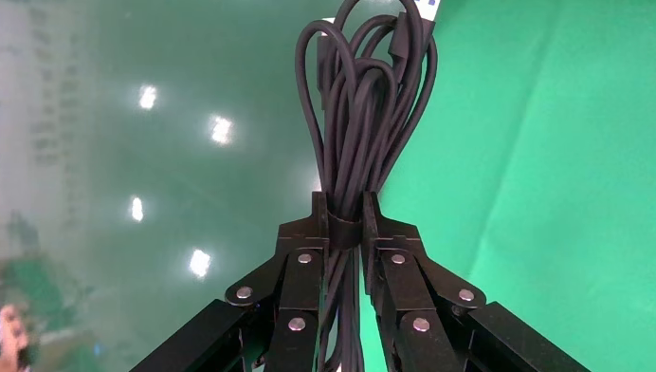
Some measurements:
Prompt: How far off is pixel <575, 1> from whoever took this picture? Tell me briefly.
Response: The camera is separated from pixel <575, 1> by 0.322 meters.

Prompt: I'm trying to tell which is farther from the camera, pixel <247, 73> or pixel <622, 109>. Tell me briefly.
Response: Of the two, pixel <247, 73> and pixel <622, 109>, the farther is pixel <247, 73>.

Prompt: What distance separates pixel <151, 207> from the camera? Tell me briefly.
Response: The range from the camera to pixel <151, 207> is 0.732 meters.

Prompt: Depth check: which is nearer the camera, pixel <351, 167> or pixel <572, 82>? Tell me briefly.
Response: Of pixel <572, 82> and pixel <351, 167>, the one nearer the lens is pixel <351, 167>.

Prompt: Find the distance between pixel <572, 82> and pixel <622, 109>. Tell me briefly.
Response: The 3D distance between pixel <572, 82> and pixel <622, 109> comes to 0.041 meters.

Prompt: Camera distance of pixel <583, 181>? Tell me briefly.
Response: The z-distance from the camera to pixel <583, 181> is 0.330 meters.

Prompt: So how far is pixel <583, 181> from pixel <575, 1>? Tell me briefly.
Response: In the real scene, pixel <583, 181> and pixel <575, 1> are separated by 0.139 meters, point to point.

